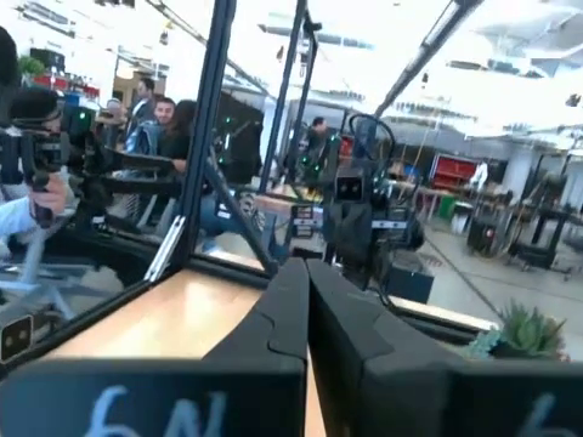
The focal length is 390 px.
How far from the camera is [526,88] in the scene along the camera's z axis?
4799 millimetres

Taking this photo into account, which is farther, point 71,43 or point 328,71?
point 328,71

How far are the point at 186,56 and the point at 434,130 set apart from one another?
307.2 centimetres

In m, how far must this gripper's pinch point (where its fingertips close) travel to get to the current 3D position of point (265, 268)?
0.689

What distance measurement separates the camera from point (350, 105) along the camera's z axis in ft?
15.524

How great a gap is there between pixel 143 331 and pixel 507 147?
525.3 centimetres

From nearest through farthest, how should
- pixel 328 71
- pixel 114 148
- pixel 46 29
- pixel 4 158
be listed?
pixel 4 158
pixel 114 148
pixel 46 29
pixel 328 71

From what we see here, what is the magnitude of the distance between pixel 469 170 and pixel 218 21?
477.5 centimetres

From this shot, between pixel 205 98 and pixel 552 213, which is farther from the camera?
pixel 552 213

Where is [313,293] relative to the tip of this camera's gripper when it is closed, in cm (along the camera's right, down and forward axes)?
(0.3, -0.2, -2.2)

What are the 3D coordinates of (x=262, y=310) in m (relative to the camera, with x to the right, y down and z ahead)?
(-0.006, 0.018, 0.075)

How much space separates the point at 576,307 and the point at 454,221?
1.557 m

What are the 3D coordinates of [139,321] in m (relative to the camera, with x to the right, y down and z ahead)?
(-0.223, 0.150, 0.558)

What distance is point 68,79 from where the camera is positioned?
4025 millimetres

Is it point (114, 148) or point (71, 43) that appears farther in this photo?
point (71, 43)

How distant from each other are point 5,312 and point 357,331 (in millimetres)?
475

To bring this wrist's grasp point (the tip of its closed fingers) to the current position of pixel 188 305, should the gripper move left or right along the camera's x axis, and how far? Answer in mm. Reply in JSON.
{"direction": "left", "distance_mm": 175}

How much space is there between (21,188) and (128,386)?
87.3 centimetres

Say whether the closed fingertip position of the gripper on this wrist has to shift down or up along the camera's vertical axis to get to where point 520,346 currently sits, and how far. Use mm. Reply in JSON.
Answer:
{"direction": "down", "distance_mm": 174}

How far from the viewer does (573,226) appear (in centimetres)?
486.9

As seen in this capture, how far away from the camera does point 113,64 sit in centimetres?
418.9

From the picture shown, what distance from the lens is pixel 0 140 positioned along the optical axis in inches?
27.32

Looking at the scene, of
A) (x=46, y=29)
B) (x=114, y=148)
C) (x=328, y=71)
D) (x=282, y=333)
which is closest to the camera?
(x=282, y=333)

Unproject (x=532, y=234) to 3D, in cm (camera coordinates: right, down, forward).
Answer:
(287.0, 19.8, 492.7)

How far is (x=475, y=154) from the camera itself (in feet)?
16.145

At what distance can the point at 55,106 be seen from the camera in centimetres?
77.0

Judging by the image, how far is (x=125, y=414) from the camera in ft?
0.115
